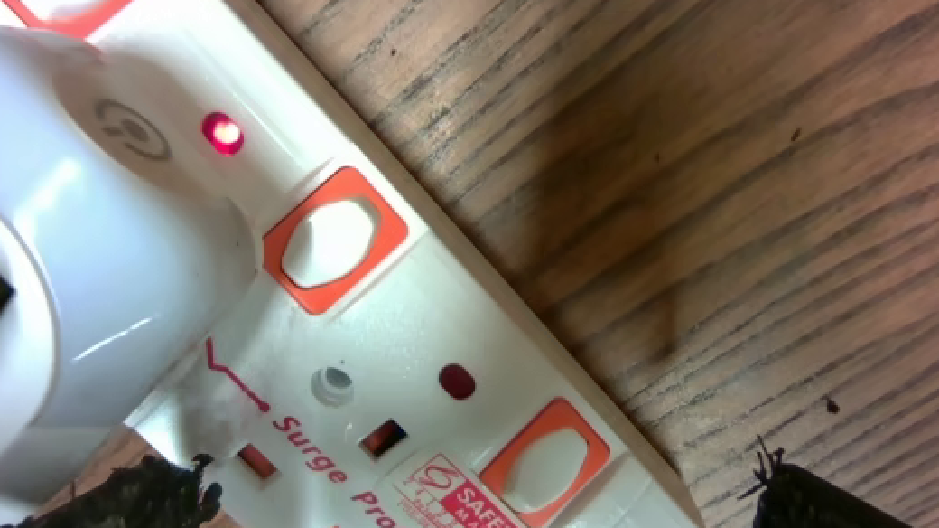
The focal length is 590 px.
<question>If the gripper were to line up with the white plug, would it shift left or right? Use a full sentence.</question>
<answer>Relative to my fingers, the white plug is on my left.</answer>
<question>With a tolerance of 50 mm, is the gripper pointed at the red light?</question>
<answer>no</answer>
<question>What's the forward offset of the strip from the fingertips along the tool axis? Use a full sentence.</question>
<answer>In the gripper's forward direction, the gap from the tips to the strip measures 11 mm.</answer>
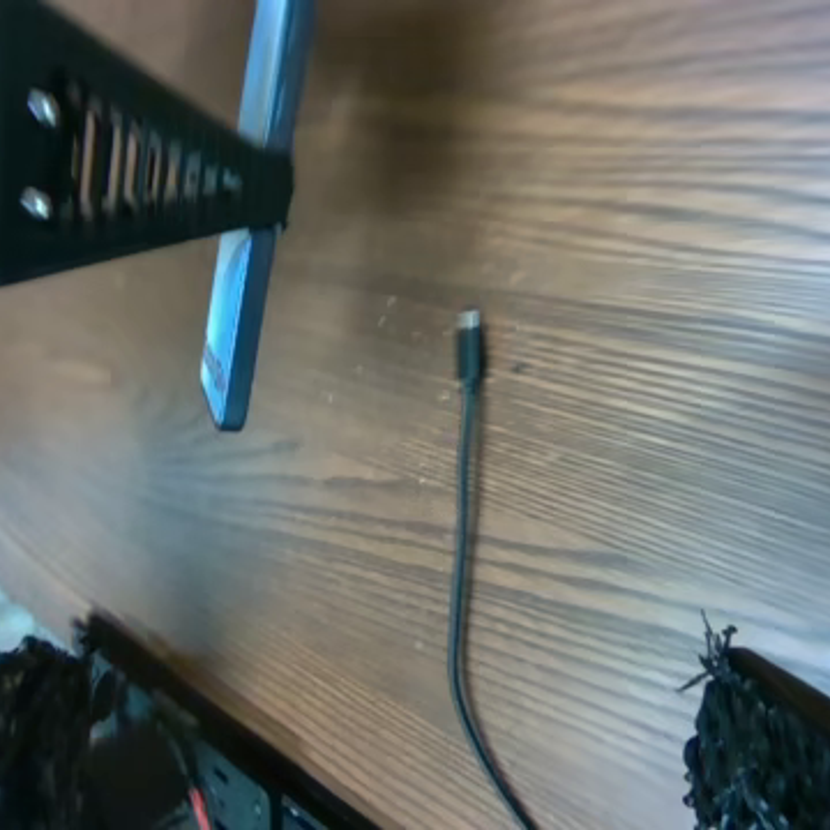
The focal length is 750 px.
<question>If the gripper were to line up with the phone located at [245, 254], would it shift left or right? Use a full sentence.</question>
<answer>Relative to my fingers, the phone located at [245, 254] is on my left.</answer>
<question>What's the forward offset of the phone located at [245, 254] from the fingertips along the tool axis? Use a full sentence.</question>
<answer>In the gripper's forward direction, the gap from the tips to the phone located at [245, 254] measures 145 mm.</answer>
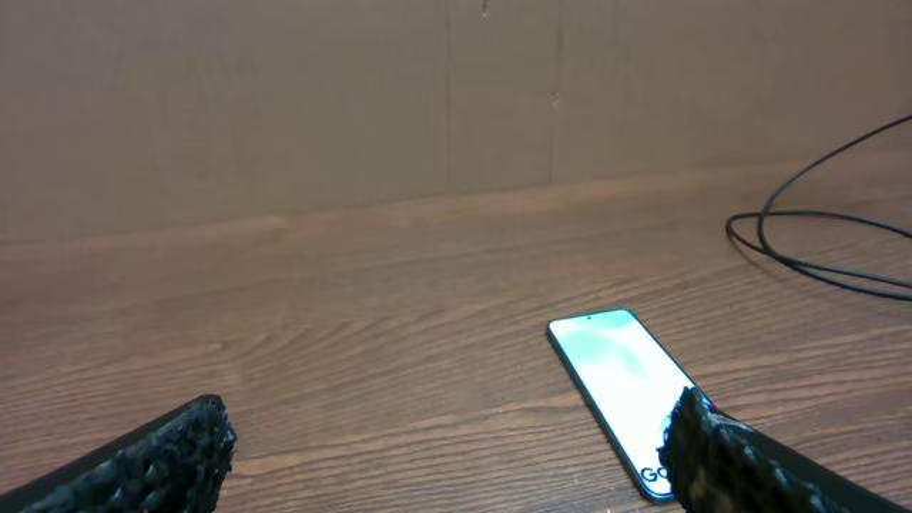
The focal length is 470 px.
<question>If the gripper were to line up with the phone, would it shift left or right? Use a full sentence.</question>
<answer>Relative to my fingers, the phone is on my right.</answer>
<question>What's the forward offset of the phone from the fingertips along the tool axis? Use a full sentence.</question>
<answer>In the gripper's forward direction, the gap from the tips to the phone measures 181 mm.</answer>
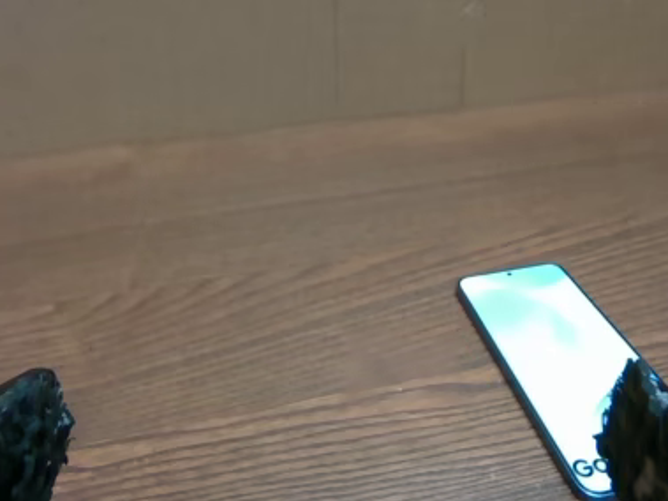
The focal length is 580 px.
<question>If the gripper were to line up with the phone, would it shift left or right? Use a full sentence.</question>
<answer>Relative to my fingers, the phone is on my right.</answer>
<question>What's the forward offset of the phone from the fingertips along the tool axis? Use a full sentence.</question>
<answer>In the gripper's forward direction, the gap from the tips to the phone measures 184 mm.</answer>
